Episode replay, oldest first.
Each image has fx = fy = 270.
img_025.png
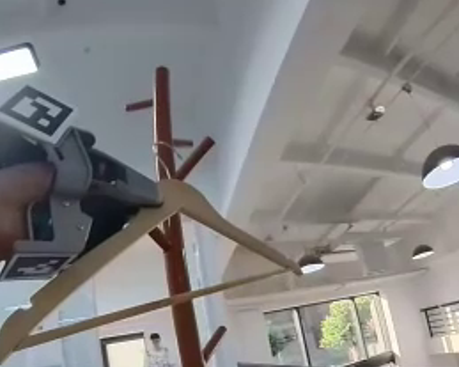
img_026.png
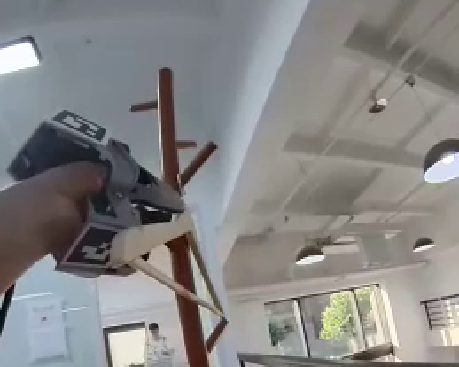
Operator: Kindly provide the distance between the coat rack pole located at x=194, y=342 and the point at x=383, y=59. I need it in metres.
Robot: 3.29 meters.
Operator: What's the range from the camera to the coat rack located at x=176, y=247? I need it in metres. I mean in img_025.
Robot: 0.39 meters.
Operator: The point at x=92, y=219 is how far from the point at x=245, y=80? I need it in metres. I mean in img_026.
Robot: 1.69 meters.
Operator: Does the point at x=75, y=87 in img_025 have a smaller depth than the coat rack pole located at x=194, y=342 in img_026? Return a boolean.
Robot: False
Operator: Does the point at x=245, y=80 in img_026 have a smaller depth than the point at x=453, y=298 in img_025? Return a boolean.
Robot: True
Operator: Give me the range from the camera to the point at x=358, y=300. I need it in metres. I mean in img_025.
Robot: 5.60 meters.
